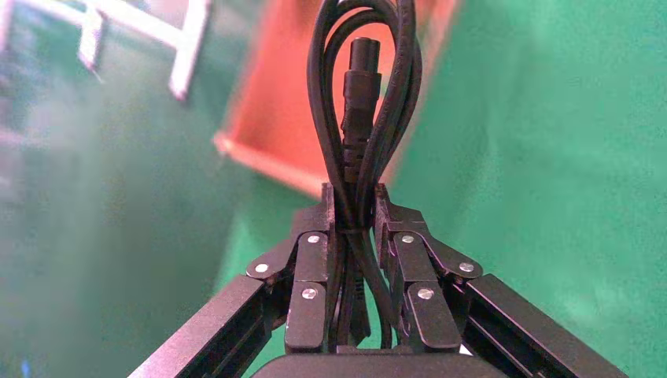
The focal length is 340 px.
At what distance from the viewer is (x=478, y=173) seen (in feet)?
1.024

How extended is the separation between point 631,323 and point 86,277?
1688mm

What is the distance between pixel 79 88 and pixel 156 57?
432 mm

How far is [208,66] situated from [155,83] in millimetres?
241

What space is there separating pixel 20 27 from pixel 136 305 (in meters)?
1.454

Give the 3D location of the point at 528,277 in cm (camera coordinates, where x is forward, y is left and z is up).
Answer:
(29.5, -16.8, -7.3)

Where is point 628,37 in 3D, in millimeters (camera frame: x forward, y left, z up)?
(259, -224, 119)

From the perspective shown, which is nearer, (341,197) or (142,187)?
(341,197)

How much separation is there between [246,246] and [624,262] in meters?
0.383

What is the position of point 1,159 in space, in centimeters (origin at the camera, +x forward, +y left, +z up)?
(155.1, 151.7, 15.4)

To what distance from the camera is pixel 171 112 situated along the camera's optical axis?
4.287 feet

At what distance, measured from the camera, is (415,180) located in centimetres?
33.9

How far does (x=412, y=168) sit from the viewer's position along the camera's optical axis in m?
0.341

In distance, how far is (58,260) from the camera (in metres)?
1.443

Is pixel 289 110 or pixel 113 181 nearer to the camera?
pixel 289 110

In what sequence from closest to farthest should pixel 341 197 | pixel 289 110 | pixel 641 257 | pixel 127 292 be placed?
pixel 341 197 → pixel 641 257 → pixel 289 110 → pixel 127 292

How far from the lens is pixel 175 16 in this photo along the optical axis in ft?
4.363

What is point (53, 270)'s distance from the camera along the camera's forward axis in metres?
1.445

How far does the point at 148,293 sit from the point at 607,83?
1.453 metres

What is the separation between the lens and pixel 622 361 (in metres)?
0.265

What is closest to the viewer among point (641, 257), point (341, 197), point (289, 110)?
point (341, 197)

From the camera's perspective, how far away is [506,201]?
302mm
